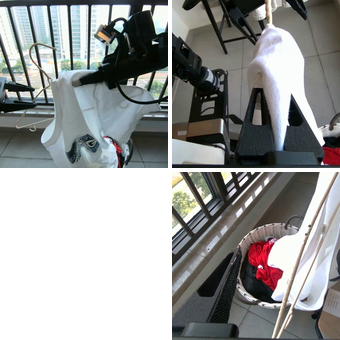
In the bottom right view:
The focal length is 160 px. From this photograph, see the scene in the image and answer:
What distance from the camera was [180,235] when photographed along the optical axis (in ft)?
2.678

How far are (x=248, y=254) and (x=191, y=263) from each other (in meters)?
0.275

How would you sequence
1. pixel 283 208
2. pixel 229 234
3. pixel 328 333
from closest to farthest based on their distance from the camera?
pixel 328 333
pixel 229 234
pixel 283 208

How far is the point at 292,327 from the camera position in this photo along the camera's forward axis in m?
0.806

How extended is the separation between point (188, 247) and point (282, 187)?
0.874 metres

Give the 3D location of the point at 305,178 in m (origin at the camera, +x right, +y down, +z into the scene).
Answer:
(0.458, -0.717, 1.406)

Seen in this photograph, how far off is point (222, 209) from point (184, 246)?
0.905 ft

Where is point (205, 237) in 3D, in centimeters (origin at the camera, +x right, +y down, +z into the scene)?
(-26.0, -9.8, 84.6)

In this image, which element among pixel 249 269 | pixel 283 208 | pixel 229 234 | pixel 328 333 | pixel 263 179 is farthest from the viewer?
pixel 283 208

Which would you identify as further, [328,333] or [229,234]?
[229,234]

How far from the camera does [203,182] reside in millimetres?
848

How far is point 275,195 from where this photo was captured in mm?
1192

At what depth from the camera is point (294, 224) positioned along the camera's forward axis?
3.781ft

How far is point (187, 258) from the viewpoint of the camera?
79.1 cm

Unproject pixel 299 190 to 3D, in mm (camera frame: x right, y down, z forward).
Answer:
(382, -582, 1339)

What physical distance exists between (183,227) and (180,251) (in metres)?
0.112

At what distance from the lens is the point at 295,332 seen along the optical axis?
0.787 m

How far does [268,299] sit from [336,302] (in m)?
0.279

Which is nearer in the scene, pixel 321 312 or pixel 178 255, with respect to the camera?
pixel 321 312

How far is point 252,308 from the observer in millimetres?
893

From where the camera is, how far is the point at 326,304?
59.3 centimetres

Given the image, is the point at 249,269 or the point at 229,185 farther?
the point at 229,185

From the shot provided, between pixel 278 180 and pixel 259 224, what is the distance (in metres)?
0.345
